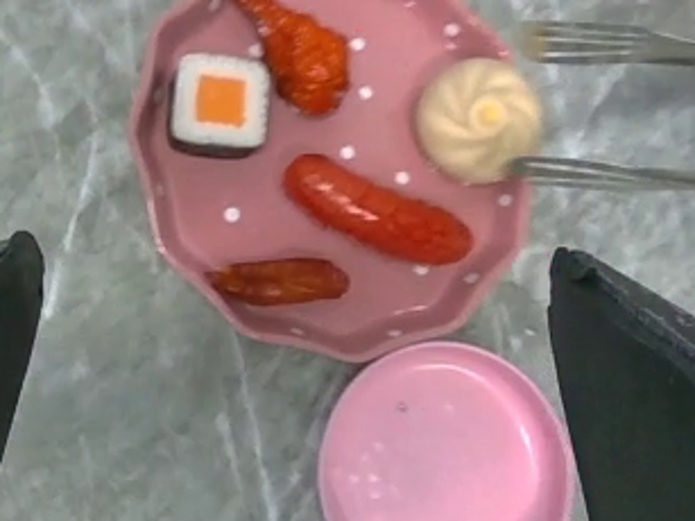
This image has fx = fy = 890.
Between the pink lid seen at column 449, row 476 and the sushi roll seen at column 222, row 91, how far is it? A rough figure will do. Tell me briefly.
~20 cm
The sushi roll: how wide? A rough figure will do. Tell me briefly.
About 4 cm.
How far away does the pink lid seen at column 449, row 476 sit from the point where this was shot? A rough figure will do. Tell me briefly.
Somewhere near 40 cm.
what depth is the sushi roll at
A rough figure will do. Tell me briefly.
Close to 38 cm.
